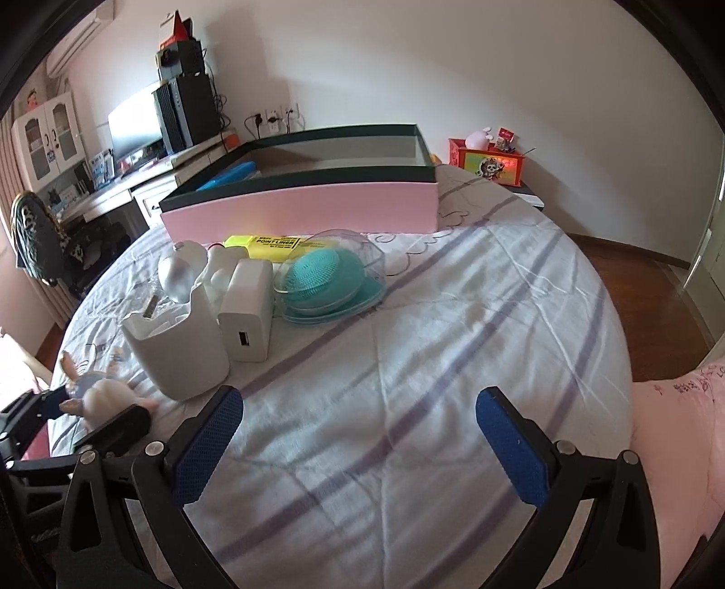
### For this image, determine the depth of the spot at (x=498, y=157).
Approximately 95.7cm.

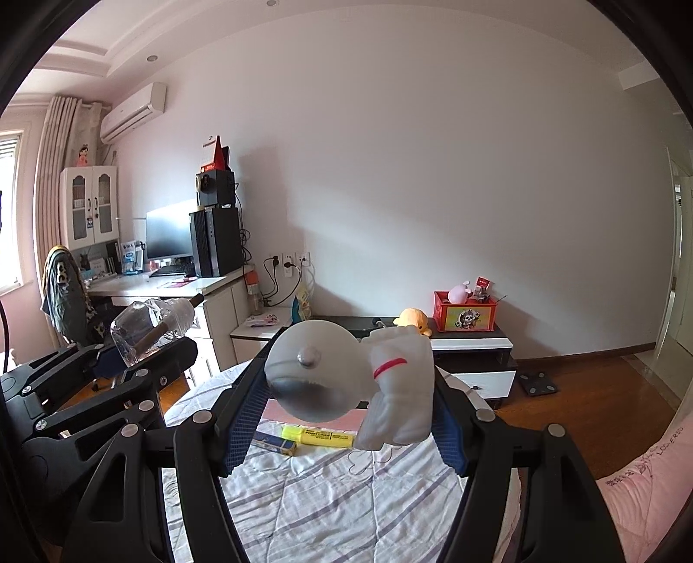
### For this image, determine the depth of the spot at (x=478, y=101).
Approximately 110.3cm.

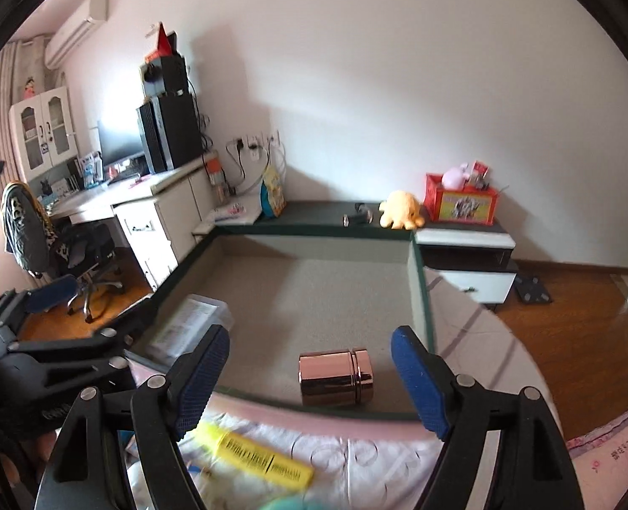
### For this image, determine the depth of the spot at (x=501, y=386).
Approximately 16.6cm.

